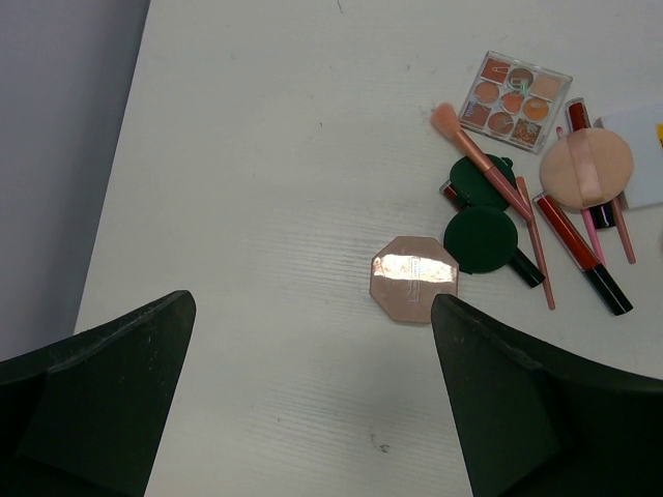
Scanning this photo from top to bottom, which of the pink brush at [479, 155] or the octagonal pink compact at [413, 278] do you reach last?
the octagonal pink compact
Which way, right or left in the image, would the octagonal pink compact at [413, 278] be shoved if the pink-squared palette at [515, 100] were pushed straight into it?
left
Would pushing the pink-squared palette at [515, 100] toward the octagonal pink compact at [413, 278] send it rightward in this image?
no
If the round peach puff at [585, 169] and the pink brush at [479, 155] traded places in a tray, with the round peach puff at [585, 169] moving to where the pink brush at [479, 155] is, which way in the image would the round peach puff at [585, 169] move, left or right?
left
